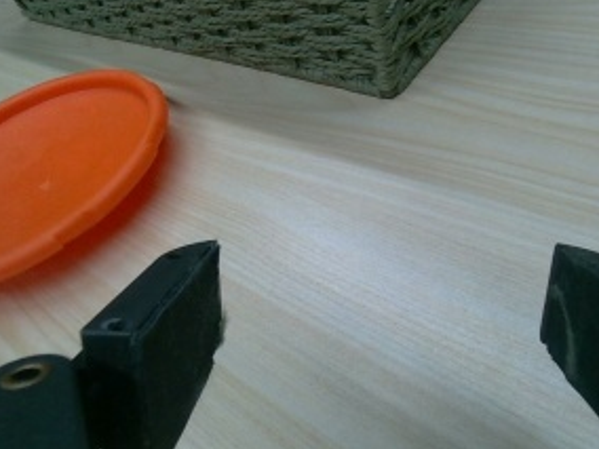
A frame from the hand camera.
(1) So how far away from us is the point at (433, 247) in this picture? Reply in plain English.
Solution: About 16.1 cm.
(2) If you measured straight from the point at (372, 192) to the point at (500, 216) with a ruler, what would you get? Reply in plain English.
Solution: It comes to 5.1 cm.
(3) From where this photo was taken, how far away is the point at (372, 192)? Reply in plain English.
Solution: Estimated at 18.6 cm.
